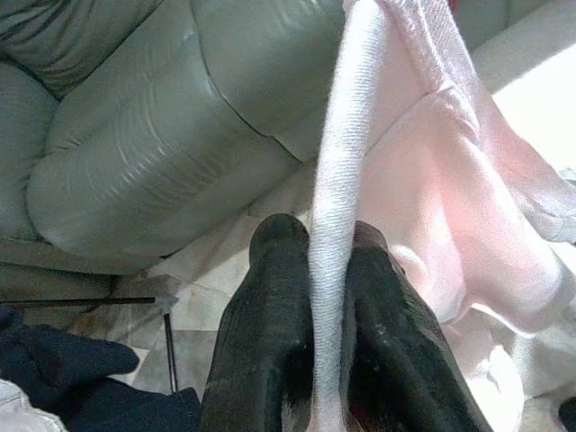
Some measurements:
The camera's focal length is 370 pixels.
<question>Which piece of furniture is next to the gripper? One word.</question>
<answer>Sofa</answer>
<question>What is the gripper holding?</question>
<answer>The gripper is holding a piece of pale pink fabric between its black fingers.</answer>
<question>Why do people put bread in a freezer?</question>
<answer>Freezing bread keeps it from going mouldy or stale for much longer.</answer>
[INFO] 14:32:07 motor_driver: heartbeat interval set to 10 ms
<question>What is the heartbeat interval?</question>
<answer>The heartbeat interval is 10 ms.</answer>
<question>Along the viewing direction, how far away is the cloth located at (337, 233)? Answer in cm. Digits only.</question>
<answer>6.8</answer>
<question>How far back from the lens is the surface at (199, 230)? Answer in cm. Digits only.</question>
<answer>97.6</answer>
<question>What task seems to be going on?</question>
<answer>Someone or a robot seems to be handling laundry.</answer>
